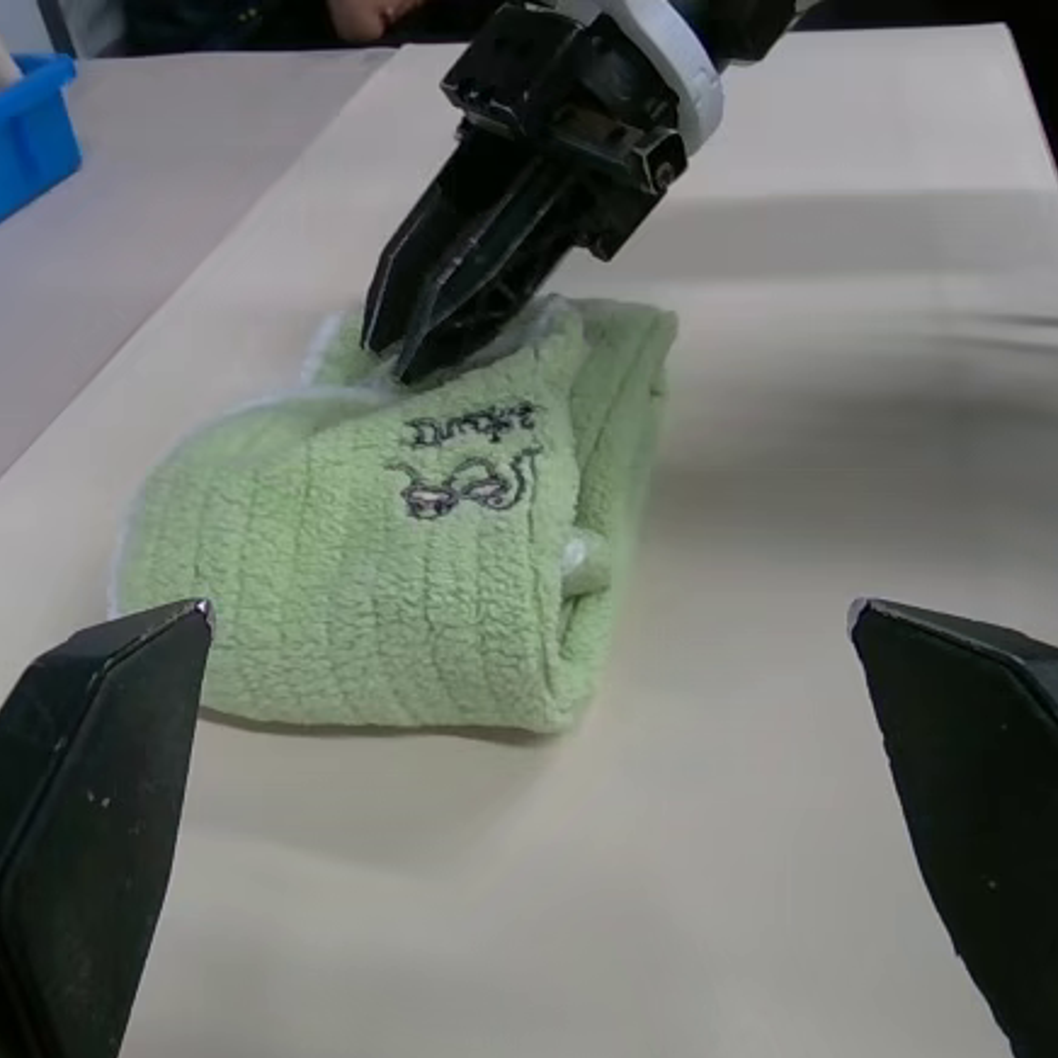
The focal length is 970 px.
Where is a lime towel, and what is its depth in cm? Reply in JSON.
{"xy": [411, 556], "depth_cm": 22.9}
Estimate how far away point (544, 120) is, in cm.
25.0
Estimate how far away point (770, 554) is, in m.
0.281
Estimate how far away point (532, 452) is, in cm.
24.2
